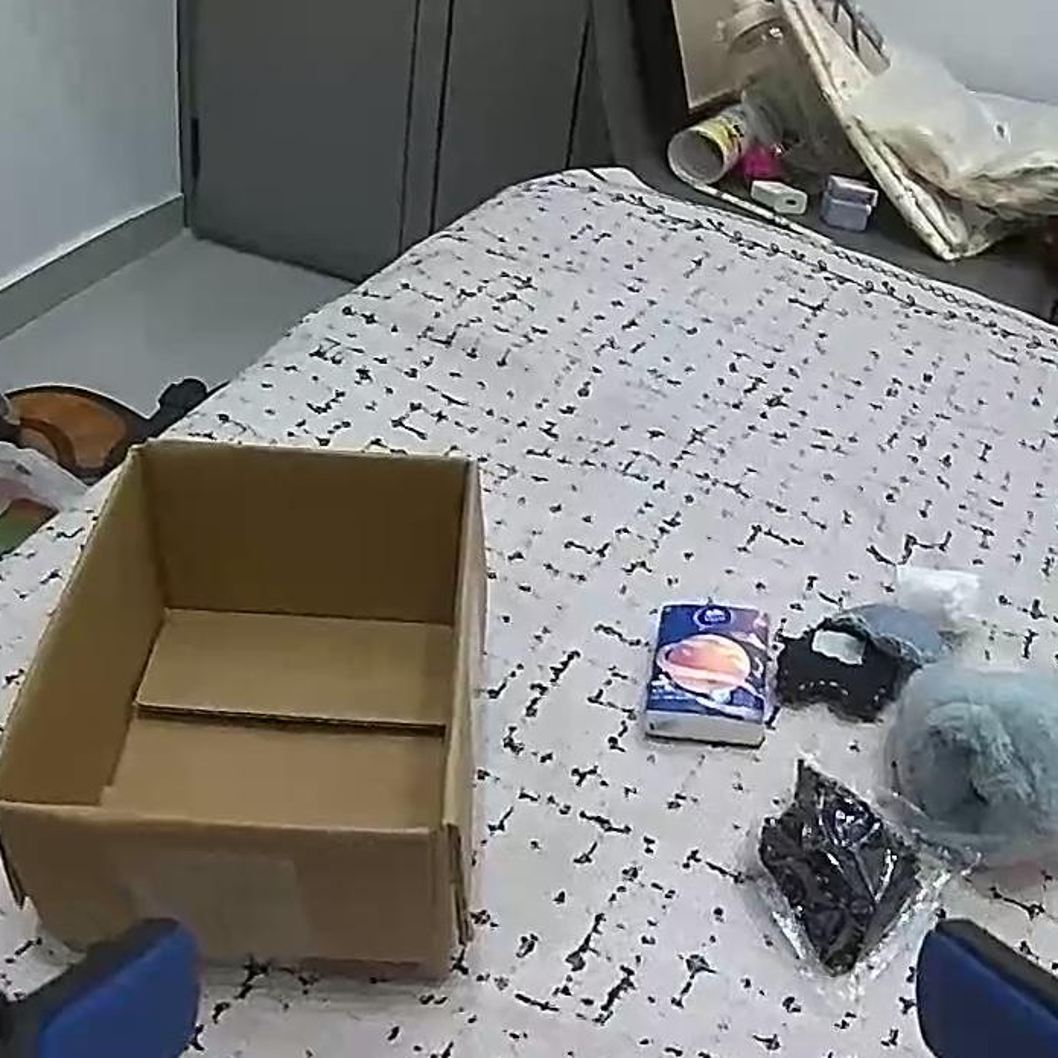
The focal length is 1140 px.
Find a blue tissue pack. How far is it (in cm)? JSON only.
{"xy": [713, 658], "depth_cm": 51.5}
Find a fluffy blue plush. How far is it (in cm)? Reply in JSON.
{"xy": [1010, 769], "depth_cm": 41.1}
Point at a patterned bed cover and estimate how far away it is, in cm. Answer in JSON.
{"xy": [696, 404], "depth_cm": 71.4}
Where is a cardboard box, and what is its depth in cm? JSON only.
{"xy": [239, 726], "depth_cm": 48.5}
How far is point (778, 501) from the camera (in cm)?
63.0
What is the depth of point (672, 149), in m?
1.078
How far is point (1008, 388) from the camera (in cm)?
76.6
